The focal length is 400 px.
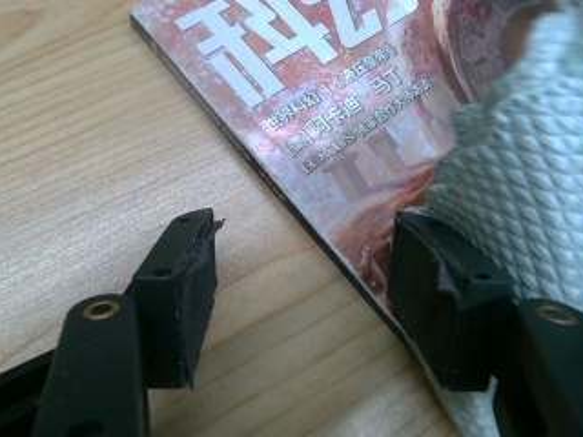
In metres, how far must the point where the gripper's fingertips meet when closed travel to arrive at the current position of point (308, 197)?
0.01

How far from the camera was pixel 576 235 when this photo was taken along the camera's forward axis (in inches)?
2.79

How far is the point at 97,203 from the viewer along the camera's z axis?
0.11 metres

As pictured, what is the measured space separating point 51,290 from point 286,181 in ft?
0.23

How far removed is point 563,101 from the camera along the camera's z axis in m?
0.07

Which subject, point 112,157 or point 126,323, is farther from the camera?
point 112,157

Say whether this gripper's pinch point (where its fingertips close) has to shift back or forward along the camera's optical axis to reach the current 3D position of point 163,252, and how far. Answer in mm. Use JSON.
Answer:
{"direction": "back", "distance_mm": 38}

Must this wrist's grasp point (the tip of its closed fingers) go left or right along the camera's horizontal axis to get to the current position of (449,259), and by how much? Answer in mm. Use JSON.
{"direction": "right", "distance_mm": 27}

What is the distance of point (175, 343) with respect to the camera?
0.07 m

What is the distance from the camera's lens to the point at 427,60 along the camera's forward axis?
145 mm

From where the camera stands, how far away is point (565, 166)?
0.230 feet

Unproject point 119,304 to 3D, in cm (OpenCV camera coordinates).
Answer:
(-2.9, 1.5, 6.6)

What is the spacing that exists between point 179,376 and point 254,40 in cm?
10.9

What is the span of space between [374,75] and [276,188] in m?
0.06

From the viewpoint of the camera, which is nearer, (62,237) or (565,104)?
(565,104)

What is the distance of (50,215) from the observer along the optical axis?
4.06 inches

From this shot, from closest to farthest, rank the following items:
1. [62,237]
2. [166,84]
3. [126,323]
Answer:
[126,323], [62,237], [166,84]

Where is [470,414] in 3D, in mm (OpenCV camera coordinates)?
(39, 43, 90)

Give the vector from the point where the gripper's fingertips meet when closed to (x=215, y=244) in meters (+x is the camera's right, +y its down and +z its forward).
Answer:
(-0.024, 0.000, -0.003)

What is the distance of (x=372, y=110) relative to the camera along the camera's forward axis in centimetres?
13.4

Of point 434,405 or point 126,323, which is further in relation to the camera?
point 434,405

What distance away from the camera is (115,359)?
0.06m

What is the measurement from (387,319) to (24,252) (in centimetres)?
9.9

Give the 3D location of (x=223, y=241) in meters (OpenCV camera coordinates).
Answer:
(-0.020, 0.006, 0.112)

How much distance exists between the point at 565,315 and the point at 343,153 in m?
0.08

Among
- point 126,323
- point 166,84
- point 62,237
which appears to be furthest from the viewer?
point 166,84

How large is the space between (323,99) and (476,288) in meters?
0.09
